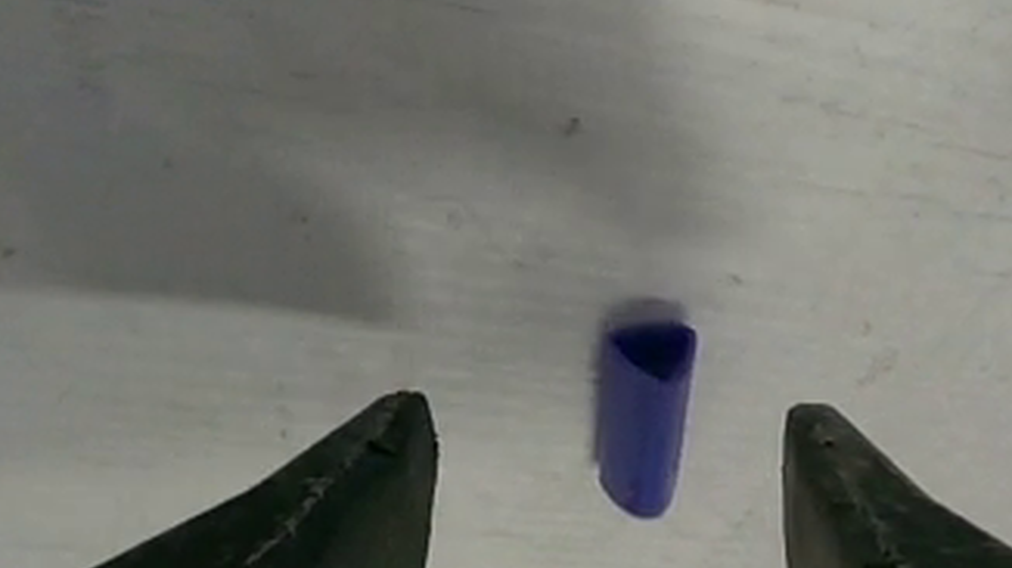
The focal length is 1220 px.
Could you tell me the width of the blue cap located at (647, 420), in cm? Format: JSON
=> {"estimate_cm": 1.4}
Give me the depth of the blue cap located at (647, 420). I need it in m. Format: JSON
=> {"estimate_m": 0.171}
